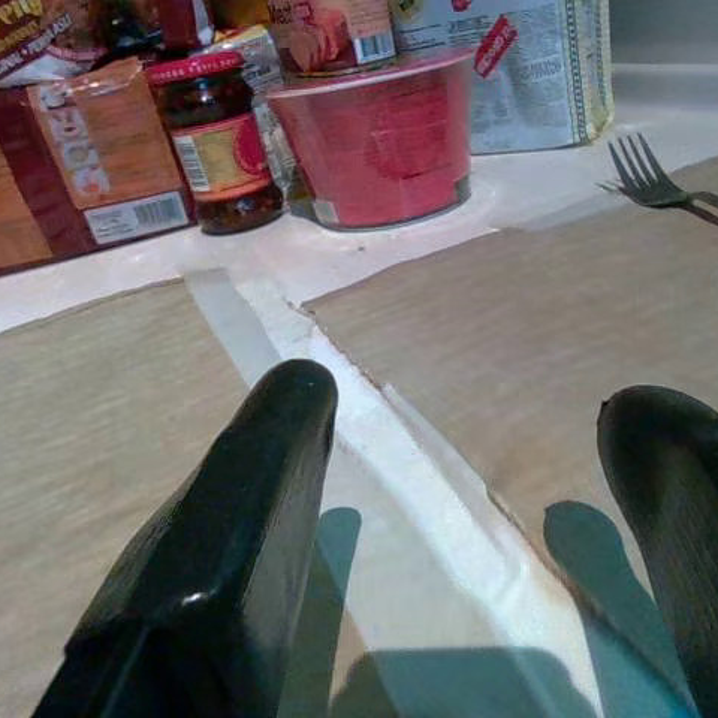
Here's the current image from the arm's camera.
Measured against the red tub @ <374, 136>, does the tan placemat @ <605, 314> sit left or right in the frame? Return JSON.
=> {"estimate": "right"}
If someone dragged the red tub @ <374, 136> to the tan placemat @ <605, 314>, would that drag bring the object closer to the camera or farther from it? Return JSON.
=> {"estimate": "closer"}
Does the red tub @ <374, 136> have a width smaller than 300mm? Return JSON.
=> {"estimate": true}
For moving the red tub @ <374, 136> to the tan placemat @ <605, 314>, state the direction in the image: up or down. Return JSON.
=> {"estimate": "down"}
